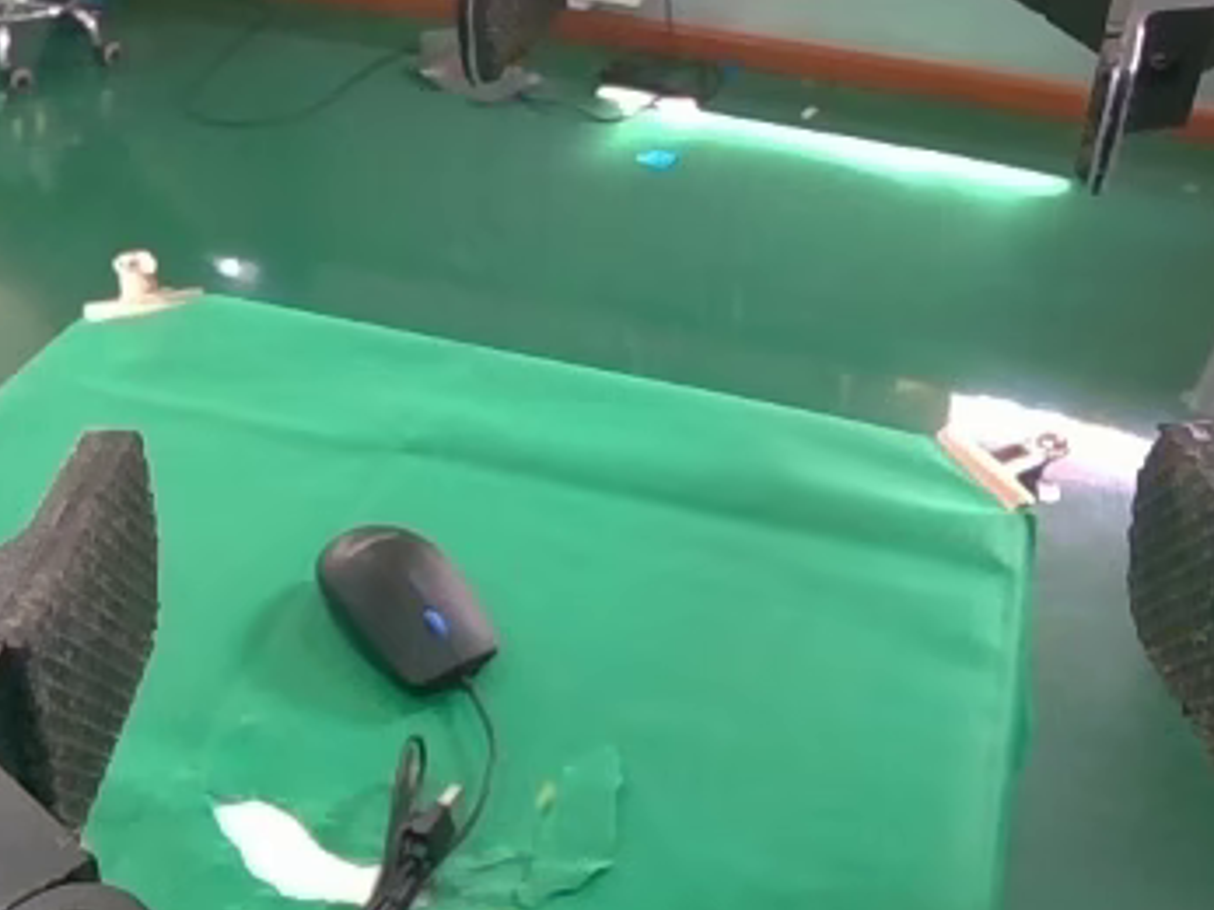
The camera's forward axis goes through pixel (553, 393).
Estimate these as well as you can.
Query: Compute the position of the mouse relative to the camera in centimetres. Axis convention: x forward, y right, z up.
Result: (72.1, -7.2, -9.8)
